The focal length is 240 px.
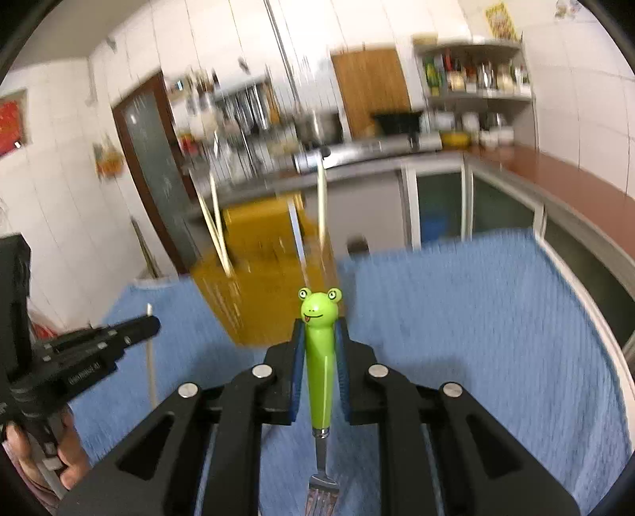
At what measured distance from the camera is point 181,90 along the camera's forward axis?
1214mm

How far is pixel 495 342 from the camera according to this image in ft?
0.689

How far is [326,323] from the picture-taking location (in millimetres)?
114

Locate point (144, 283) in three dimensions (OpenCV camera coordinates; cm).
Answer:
(-47.3, 6.2, 54.4)

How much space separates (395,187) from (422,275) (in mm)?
857

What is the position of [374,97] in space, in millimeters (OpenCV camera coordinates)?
(354, -1012, 1239)

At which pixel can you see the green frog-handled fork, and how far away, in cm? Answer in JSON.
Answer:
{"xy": [319, 357], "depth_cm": 11.0}

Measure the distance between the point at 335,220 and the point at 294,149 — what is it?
615 mm

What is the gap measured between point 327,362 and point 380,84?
161.7 cm

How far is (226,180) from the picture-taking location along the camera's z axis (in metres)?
1.618

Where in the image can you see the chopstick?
(149, 357)

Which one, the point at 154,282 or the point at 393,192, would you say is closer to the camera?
the point at 154,282

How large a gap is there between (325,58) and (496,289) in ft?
5.181

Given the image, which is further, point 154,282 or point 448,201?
point 448,201

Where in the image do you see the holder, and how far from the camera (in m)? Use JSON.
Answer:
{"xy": [258, 286], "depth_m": 0.242}

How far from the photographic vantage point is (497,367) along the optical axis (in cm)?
18.5

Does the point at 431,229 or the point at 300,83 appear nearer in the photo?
the point at 431,229

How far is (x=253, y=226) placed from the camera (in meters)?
0.291

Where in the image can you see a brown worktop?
(575, 178)

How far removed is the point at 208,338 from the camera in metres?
0.333

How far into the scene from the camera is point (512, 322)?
8.68 inches
